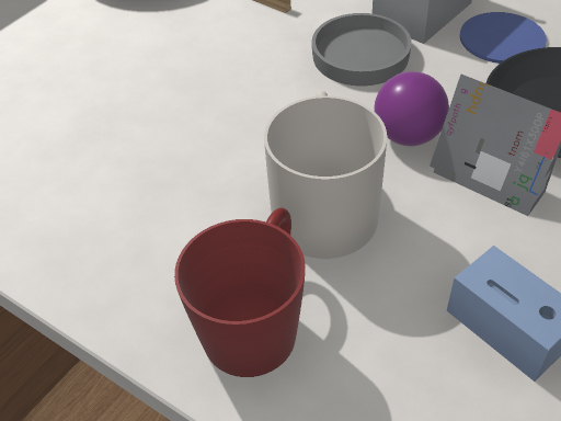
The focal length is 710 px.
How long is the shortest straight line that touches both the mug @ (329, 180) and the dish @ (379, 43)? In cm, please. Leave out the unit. 10.0
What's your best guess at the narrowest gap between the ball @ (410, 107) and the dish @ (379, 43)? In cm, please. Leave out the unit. 4.9
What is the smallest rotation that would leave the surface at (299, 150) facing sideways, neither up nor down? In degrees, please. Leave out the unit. 1
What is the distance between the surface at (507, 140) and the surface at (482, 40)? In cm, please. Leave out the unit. 21.2
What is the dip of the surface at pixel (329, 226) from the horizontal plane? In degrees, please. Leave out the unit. 89
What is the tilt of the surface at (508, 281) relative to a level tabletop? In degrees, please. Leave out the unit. 0
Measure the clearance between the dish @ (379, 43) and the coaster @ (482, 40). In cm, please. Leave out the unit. 5.9
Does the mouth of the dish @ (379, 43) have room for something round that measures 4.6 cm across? yep
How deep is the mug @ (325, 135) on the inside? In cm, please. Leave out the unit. 8.9
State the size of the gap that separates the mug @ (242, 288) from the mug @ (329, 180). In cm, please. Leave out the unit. 0.5
